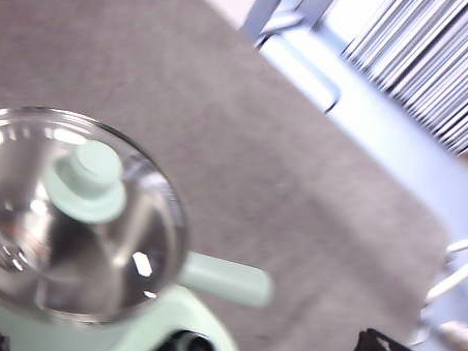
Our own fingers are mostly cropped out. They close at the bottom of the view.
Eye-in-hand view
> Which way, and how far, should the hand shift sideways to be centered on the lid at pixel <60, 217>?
7.3 centimeters to the left
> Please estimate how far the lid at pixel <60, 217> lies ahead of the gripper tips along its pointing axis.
about 15.3 centimeters
